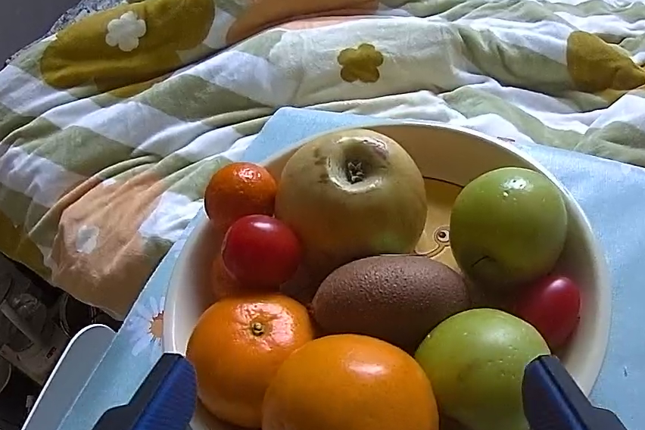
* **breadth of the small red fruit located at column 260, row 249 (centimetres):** 3
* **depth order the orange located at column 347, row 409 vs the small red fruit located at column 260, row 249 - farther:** small red fruit
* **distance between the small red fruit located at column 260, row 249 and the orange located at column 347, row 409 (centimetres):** 8
